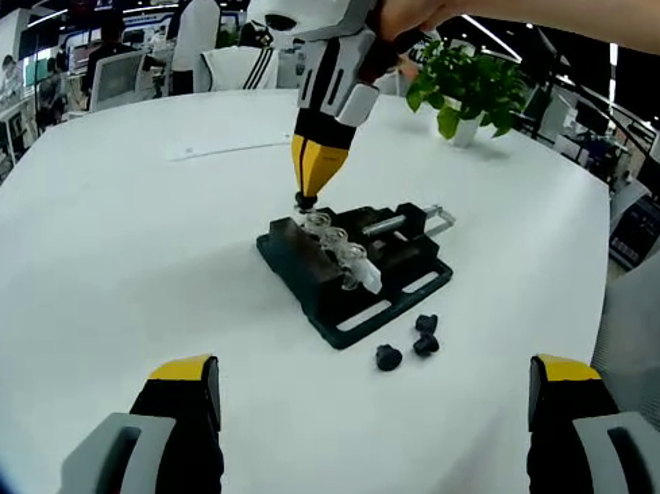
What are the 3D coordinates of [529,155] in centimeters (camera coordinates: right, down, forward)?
(79.4, -37.1, 90.6)

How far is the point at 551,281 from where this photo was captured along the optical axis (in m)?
0.295

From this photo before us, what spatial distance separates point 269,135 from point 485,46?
5.740 m

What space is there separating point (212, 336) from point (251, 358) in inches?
1.37

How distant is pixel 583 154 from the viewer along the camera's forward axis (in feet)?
10.193

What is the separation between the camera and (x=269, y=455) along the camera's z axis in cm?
13.2

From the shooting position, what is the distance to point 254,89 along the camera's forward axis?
957mm

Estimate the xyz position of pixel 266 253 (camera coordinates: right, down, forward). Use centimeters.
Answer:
(-5.9, 0.6, 26.0)

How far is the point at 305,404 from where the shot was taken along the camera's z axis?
0.163 m

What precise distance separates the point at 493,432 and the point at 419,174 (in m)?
0.439

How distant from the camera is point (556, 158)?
1.082 m

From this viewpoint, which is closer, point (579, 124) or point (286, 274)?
point (286, 274)

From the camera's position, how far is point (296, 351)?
19.4cm

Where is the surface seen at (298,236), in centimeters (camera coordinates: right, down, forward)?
(-2.5, -0.8, 23.0)

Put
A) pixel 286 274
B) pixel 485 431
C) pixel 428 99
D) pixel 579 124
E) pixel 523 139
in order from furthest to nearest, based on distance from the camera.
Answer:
pixel 579 124
pixel 523 139
pixel 428 99
pixel 286 274
pixel 485 431

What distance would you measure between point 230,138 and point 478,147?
0.726 metres

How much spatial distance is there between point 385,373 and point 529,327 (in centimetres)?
16.7

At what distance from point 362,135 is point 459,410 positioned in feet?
1.986

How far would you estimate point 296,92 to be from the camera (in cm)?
95.6

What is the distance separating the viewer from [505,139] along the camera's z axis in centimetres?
102.9

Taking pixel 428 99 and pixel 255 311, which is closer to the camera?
pixel 255 311

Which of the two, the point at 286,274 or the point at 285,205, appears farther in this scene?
the point at 285,205

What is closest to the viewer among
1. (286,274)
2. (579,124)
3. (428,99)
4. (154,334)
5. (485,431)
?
(485,431)
